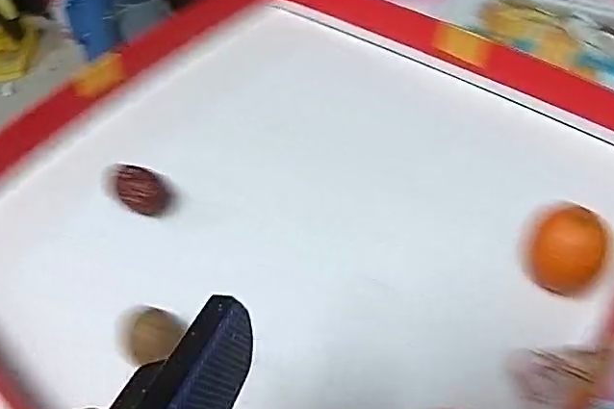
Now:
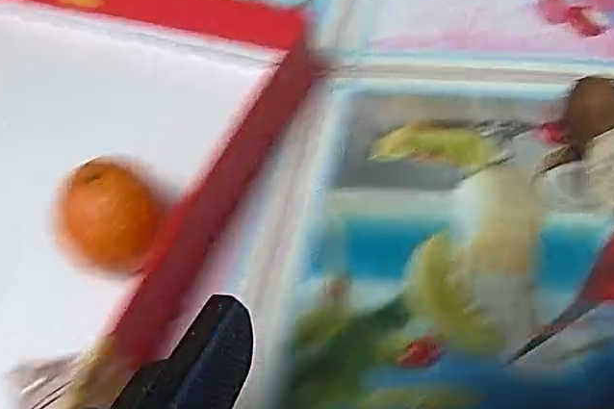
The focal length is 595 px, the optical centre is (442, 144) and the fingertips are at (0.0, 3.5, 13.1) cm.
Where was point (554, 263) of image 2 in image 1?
out of view
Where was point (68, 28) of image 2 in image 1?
[436, 74]
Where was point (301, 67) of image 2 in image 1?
out of view
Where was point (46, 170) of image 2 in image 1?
[460, 201]
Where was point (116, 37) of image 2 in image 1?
[492, 96]
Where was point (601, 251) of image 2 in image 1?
out of view
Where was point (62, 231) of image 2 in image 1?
[530, 255]
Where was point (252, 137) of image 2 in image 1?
out of view
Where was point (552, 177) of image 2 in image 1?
out of view
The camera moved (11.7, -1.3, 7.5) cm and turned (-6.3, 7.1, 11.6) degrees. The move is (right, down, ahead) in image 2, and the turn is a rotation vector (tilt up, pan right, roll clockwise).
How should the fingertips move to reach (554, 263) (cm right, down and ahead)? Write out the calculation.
Match in image 1: out of view, so can't triangulate
Estimated depth ≈ 15.9 cm
Right of the camera ≈ 3.1 cm
Down from the camera ≈ 3.3 cm
Offset = (right, down, depth) − fingertips = (3.1, 3.3, 15.9) − (0.0, 3.5, 13.1) = (3.1, -0.2, 2.8) cm
Between the fingers? no
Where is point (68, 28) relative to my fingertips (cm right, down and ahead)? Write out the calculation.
Match in image 1: (436, 74)
Lens distortion: too large to triangulate
Estimated depth ≈ 22.7 cm
Right of the camera ≈ -16.9 cm
Down from the camera ≈ -5.3 cm
Offset = (right, down, depth) − fingertips = (-16.9, -5.3, 22.7) − (0.0, 3.5, 13.1) = (-16.9, -8.8, 9.6) cm
Between the fingers? no
